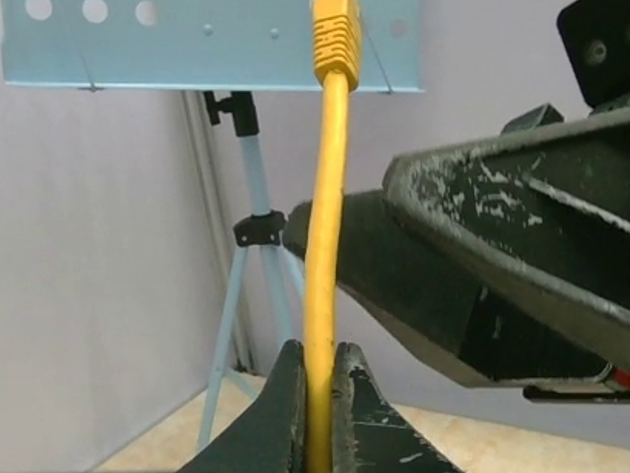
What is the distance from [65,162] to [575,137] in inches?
31.22

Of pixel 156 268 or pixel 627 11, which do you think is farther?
pixel 156 268

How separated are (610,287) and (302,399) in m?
0.083

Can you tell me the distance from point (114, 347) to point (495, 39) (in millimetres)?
627

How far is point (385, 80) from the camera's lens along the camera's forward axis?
65.2 cm

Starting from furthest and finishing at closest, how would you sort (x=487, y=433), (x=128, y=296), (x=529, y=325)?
1. (x=128, y=296)
2. (x=487, y=433)
3. (x=529, y=325)

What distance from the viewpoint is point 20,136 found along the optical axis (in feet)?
2.625

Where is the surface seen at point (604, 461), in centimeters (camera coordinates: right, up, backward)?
(31.6, -24.5, -70.4)

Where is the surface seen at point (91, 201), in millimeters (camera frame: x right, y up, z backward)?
(-294, 46, -883)

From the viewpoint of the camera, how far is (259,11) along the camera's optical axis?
2.020ft

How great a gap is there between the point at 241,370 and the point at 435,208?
39.41 inches

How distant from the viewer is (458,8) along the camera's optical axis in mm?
742

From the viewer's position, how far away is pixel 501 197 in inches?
5.59

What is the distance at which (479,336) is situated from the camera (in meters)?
0.190

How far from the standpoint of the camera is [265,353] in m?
1.073

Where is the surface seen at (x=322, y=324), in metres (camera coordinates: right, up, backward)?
(0.001, -0.017, -0.125)

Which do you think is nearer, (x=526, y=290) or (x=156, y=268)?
(x=526, y=290)

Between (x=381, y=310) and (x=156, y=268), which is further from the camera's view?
(x=156, y=268)

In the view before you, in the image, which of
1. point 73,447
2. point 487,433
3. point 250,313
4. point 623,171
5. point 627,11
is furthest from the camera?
point 250,313

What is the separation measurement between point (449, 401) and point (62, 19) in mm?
635

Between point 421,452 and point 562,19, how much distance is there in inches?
8.58

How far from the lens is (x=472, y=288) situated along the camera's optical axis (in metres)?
0.190

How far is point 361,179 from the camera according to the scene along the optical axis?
0.881 metres
